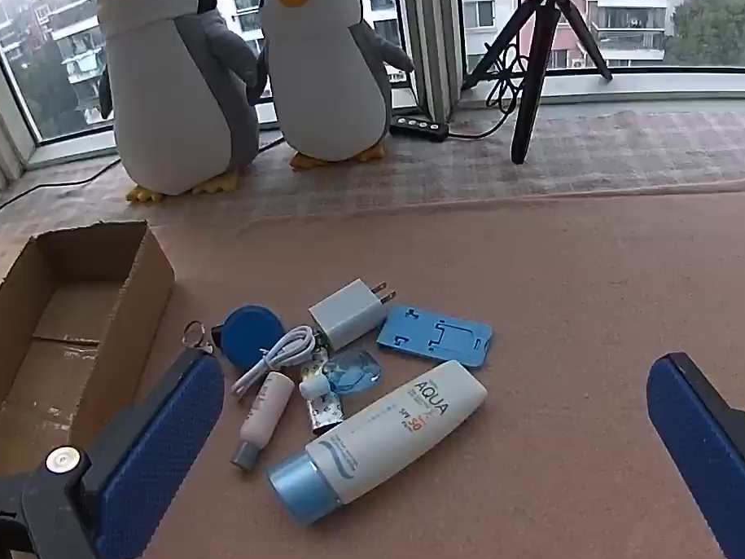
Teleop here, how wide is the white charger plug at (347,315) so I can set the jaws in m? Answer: roughly 0.053m
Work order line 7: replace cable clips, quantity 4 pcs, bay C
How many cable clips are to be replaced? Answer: The work order calls for 4 pcs of cable clips.
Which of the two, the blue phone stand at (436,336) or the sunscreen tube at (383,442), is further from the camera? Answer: the blue phone stand
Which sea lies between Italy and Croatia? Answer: The Adriatic Sea
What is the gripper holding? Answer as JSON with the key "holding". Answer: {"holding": null}
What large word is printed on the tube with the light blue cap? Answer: The tube has the word "AQUA" printed on it.
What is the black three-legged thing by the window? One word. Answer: Tripod
